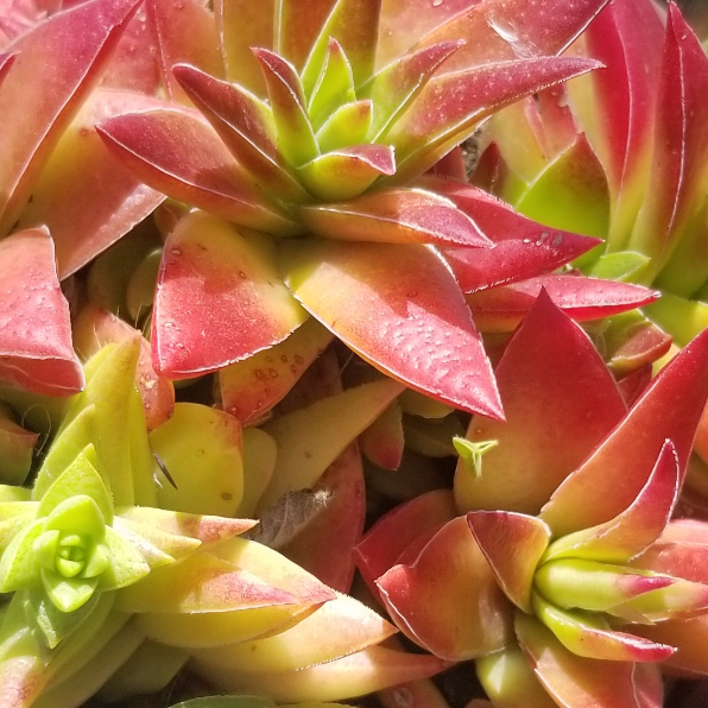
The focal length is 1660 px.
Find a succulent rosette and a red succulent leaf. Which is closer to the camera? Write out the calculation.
Succulent rosette: at (107, 583), depth ~ 17.8 cm
Red succulent leaf: at (677, 143), depth ~ 20.6 cm
Depths: 17.8 < 20.6
Closer: succulent rosette
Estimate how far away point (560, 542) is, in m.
0.199
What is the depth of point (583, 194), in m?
0.208
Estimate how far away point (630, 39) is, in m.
0.220
